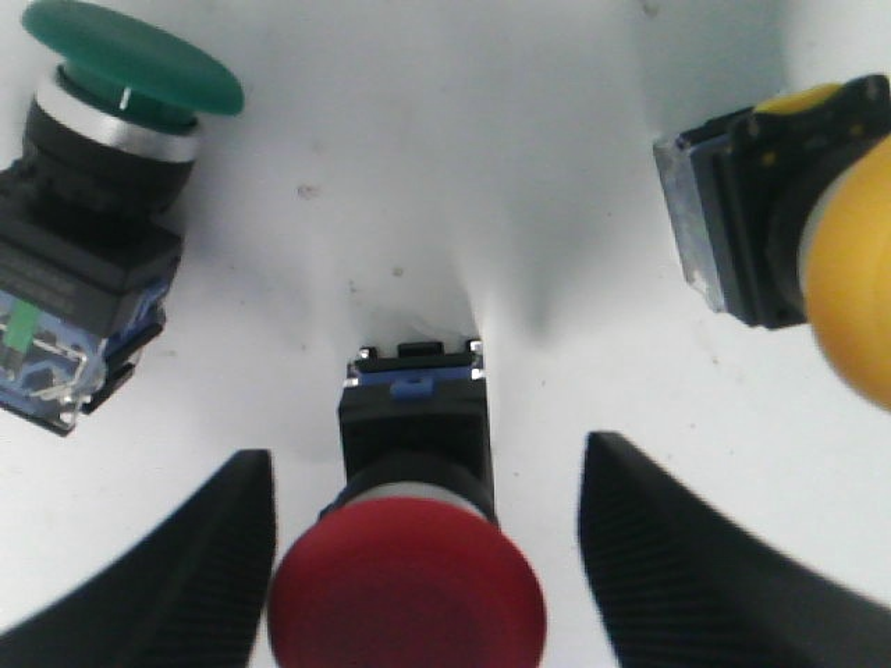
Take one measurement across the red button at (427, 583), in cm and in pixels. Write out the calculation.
True size ≈ 3.5 cm
Endpoints: (273, 583), (536, 583)
Apparent size = 536 - 273 = 263 px
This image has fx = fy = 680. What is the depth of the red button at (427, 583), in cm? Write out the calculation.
Distance from the camera = focal length · true size / apparent size = 680 · 3.5 / 263 = 9.0 cm
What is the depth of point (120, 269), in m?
0.128
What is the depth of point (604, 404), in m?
0.163
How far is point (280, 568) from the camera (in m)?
0.093
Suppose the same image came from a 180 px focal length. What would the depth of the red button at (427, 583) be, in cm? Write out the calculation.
Distance from the camera = focal length · true size / apparent size = 180 · 3.5 / 263 = 2.4 cm
